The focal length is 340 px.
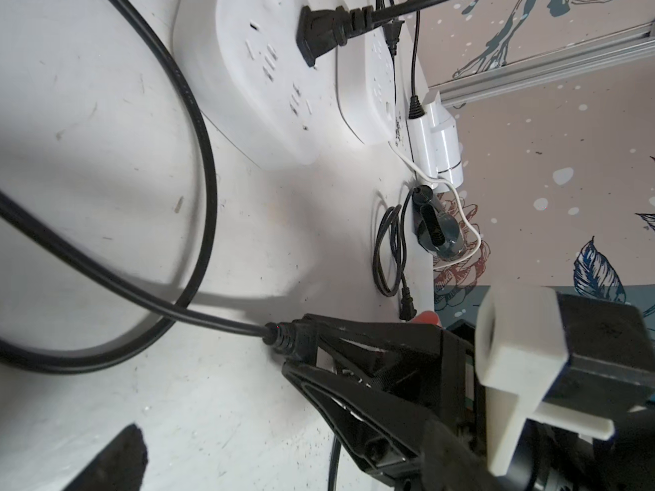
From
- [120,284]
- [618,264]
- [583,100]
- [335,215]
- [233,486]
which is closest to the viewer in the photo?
[120,284]

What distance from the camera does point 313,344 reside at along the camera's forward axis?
193 millimetres

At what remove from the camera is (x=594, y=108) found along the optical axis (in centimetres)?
72.9

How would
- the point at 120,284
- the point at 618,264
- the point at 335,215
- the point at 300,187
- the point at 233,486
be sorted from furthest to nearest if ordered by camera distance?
the point at 618,264
the point at 335,215
the point at 300,187
the point at 233,486
the point at 120,284

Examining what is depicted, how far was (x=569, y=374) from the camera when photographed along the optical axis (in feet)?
0.398

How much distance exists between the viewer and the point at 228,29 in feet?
0.444

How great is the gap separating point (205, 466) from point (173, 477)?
1.9cm

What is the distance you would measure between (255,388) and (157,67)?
15.9 cm

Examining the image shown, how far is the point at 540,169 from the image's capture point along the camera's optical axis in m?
0.748

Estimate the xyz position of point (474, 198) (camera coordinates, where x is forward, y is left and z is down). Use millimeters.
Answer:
(799, -316, -97)

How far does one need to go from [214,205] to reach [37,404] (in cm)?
9.6

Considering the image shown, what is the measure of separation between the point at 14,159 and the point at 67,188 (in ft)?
0.052

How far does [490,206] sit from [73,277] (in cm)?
80.5

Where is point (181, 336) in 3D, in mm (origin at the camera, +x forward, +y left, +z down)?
(140, 65, 37)

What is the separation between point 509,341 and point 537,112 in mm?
802

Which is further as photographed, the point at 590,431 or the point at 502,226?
the point at 502,226

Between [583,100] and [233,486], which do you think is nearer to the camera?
[233,486]

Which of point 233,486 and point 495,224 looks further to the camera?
point 495,224

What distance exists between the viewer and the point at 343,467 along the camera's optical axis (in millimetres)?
289

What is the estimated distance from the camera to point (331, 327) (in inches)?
7.98

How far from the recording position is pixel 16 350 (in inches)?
3.33

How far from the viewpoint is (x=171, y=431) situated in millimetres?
133

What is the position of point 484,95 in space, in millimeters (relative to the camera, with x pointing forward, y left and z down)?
(823, -346, -318)
